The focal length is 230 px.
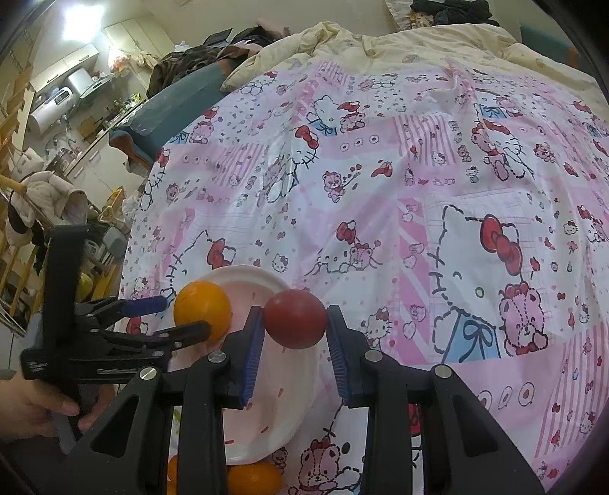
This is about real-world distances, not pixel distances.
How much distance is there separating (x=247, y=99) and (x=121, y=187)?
6.323ft

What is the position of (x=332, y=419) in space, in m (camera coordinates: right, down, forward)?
(0.028, 0.122, 0.140)

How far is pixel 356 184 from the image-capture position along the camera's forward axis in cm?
25.6

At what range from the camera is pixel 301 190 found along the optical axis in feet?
0.872

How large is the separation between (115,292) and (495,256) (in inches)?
65.62

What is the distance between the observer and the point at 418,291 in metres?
0.164

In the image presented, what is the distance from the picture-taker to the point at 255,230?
0.279m

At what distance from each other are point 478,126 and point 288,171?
0.254m

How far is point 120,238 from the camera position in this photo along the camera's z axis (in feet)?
4.994

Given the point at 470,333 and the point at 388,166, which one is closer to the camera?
the point at 470,333

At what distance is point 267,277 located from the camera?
22.0 cm

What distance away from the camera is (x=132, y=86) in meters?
1.733

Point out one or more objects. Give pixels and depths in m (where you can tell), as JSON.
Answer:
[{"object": "red fruit", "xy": [295, 319], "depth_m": 0.105}, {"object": "cream quilt", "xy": [400, 42]}, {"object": "patterned sheet", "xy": [437, 182], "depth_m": 0.212}]

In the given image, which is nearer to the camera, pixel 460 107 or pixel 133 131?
pixel 460 107

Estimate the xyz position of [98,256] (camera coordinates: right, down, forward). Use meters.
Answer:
(-1.766, 0.020, 1.561)

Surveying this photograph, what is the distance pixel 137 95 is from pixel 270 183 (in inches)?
118.37

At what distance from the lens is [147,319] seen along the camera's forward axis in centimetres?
26.1

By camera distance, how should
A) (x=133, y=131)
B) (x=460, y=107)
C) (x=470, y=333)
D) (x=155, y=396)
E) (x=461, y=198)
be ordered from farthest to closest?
(x=133, y=131) → (x=460, y=107) → (x=461, y=198) → (x=470, y=333) → (x=155, y=396)
